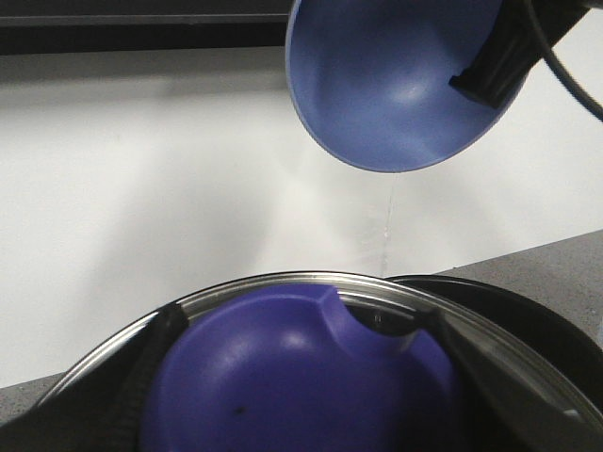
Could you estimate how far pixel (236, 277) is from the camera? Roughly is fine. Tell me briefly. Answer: The photo places pixel (236, 277) at a depth of 491mm.
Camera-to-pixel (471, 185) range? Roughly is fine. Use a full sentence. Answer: From where the picture was taken, pixel (471, 185) is about 572mm away.
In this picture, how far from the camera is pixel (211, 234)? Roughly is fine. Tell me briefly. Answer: The depth of pixel (211, 234) is 458mm.
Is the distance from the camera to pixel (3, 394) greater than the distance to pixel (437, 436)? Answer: yes
